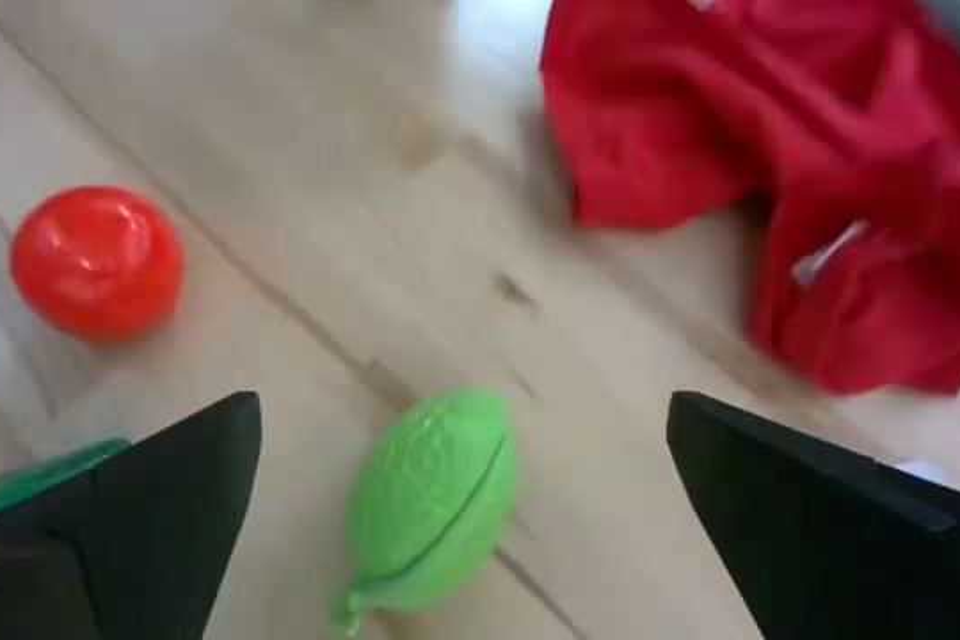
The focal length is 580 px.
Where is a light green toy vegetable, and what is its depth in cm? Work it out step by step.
Position in the image: (431, 493)
Endpoints: (346, 505), (503, 525)
Span in the image = √((503 - 346)² + (525 - 505)²) = 158 px
Physical span ≈ 4.9 cm
Depth = focal length · physical span / span in the image = 580 · 4.9 / 158 = 18.0 cm
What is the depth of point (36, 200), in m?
0.238
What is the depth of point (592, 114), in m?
0.252
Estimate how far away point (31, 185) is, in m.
0.240
